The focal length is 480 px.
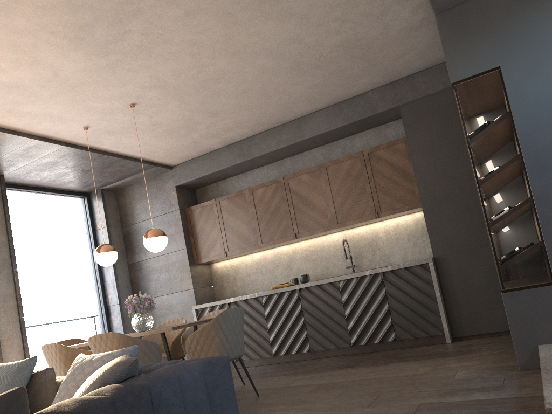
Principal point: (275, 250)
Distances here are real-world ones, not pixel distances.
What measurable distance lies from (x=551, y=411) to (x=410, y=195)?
151 inches

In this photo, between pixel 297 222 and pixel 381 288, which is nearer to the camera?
pixel 381 288

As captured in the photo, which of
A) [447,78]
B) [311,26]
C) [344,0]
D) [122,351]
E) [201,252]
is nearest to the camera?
[122,351]

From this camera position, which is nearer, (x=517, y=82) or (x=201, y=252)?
(x=517, y=82)

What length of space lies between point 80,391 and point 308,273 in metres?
4.50

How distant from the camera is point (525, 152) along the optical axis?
3412 mm

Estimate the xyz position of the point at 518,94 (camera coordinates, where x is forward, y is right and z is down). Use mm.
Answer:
(3431, 1750, -1124)

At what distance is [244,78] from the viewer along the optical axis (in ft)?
15.7

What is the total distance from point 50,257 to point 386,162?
473 centimetres

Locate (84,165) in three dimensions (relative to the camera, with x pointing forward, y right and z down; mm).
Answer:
(6213, -2501, -1108)

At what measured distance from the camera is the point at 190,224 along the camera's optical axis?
23.4 feet

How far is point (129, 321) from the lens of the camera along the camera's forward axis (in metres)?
7.32

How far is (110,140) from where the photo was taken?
567cm

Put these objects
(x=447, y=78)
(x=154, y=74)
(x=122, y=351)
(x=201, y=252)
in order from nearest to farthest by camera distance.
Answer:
(x=122, y=351) < (x=154, y=74) < (x=447, y=78) < (x=201, y=252)

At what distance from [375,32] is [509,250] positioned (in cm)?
233

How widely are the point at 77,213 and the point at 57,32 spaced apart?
4.13 m

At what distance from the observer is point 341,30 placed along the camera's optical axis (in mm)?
4228

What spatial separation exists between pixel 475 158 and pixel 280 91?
246 centimetres

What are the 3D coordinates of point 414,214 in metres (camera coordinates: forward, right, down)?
(5.94, 1.72, -0.45)

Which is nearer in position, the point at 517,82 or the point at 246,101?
the point at 517,82

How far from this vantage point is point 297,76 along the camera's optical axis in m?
4.97

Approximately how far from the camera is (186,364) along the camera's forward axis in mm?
2558

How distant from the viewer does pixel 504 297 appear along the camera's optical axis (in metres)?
3.48
